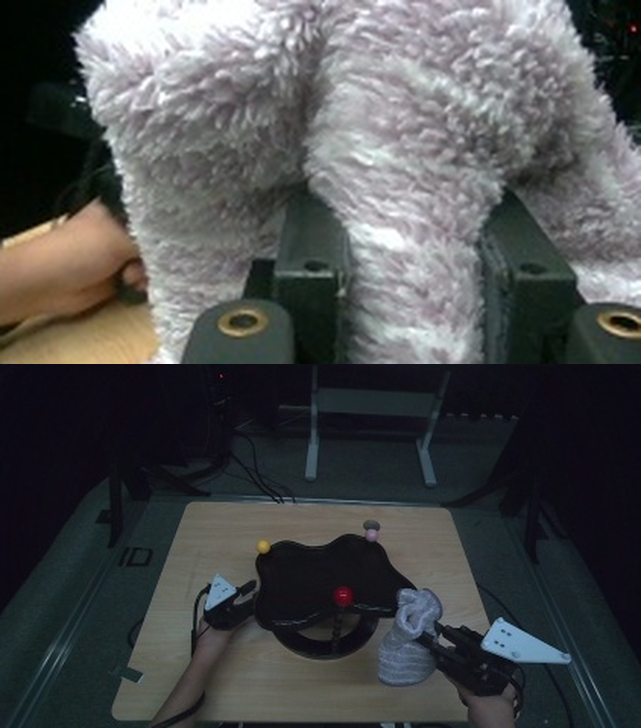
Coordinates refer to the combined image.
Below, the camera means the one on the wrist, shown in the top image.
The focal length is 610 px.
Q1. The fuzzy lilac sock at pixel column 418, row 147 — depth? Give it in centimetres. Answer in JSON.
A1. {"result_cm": 9}

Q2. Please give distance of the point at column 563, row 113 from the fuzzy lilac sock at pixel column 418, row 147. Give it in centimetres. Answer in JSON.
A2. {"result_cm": 3}

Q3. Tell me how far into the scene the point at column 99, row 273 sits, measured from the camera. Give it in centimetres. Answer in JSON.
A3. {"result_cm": 45}

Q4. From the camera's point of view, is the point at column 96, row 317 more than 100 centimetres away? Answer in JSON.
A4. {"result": false}

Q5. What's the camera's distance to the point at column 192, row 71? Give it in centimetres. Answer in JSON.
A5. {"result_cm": 9}

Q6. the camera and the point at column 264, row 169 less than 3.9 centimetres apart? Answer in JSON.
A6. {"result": false}

